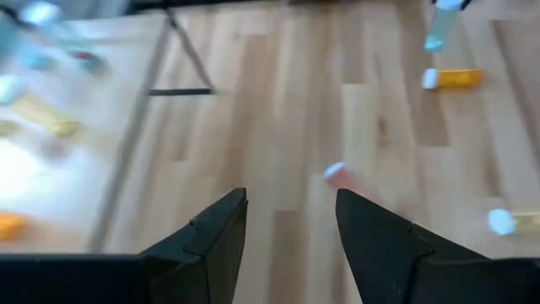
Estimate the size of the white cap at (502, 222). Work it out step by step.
Real size: about 2.9 cm
Edges: (502, 209), (502, 235)
Size in pixels = 235 - 209 = 26 px
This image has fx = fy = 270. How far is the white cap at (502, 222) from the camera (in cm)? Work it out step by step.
Distance = focal length * real size / size in pixels = 270 * 2.9 / 26 = 30.1 cm
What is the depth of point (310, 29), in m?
0.460
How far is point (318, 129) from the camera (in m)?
0.380
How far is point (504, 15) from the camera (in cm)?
40.8
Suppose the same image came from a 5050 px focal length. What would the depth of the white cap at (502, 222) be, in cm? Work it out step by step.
Distance = focal length * real size / size in pixels = 5050 * 2.9 / 26 = 563.3 cm
